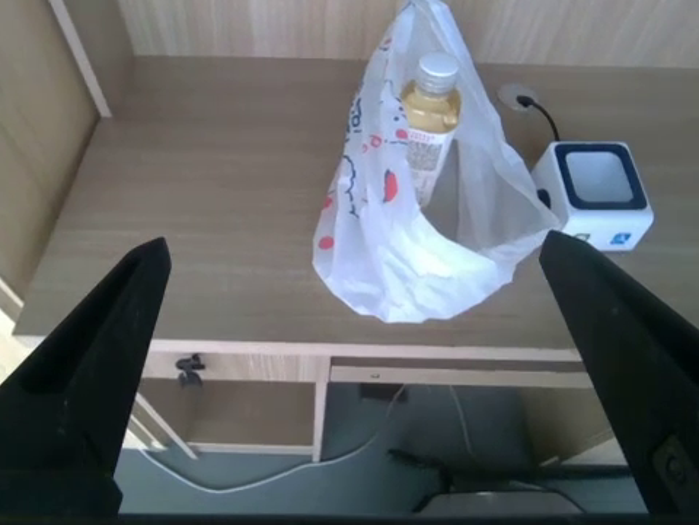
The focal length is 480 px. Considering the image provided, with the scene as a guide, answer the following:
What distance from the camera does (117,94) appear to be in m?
0.66

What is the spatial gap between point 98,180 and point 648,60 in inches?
31.97

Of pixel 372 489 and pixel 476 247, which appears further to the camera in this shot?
pixel 372 489

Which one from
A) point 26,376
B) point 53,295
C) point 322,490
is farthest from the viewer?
point 322,490

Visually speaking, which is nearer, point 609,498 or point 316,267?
point 316,267

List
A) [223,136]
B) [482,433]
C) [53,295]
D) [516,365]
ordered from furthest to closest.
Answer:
1. [482,433]
2. [223,136]
3. [516,365]
4. [53,295]

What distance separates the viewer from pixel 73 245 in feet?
1.69

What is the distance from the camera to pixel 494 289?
1.520 ft

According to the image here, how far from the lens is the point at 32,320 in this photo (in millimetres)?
463

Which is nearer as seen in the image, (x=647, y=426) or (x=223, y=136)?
(x=647, y=426)

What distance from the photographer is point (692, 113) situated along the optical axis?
74.1cm

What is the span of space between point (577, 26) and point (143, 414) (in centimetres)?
97.0

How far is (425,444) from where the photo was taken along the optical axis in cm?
113.2

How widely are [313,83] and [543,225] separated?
392 mm

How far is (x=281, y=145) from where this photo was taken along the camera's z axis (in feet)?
2.08

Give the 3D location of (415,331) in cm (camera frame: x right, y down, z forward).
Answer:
(6.4, 7.0, 49.0)

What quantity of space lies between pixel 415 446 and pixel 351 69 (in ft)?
2.70

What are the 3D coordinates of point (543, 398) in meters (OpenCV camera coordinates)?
(0.430, 0.306, 1.119)

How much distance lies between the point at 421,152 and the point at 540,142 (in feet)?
0.83

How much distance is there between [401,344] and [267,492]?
0.74 meters

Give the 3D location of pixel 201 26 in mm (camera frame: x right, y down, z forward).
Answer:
(-214, -339, 691)

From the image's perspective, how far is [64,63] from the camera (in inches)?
22.07

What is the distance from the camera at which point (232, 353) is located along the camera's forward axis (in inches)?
20.62
